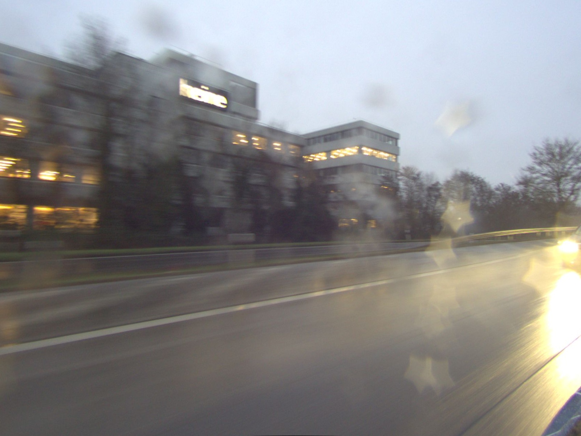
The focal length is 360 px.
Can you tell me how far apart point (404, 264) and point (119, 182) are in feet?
91.1

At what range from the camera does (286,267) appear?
1027 cm

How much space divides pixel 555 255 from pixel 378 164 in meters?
59.6

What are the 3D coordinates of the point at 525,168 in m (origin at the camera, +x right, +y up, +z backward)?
(26.60, 5.44, -40.18)

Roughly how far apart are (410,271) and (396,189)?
131 ft

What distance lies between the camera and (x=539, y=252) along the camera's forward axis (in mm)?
14999

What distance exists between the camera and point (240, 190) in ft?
96.4

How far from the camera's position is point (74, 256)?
15654 millimetres

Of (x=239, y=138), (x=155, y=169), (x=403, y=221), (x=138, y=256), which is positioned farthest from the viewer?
(x=403, y=221)

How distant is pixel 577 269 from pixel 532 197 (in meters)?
34.7

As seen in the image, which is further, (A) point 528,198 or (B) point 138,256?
(A) point 528,198

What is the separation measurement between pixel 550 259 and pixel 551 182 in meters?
29.6

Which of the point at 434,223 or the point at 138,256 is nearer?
the point at 138,256

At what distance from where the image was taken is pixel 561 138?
3787cm

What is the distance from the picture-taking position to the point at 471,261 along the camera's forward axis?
1179cm

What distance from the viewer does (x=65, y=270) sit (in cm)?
1239

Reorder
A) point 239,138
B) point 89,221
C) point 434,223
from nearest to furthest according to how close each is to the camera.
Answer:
1. point 89,221
2. point 239,138
3. point 434,223

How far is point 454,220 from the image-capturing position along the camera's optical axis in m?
55.8

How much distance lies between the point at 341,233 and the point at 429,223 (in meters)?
20.4

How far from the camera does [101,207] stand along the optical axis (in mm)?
22232

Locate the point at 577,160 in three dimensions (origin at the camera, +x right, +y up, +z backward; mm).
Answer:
(29069, 5575, -35881)

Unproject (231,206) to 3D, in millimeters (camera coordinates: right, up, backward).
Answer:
(-4617, 840, -28438)
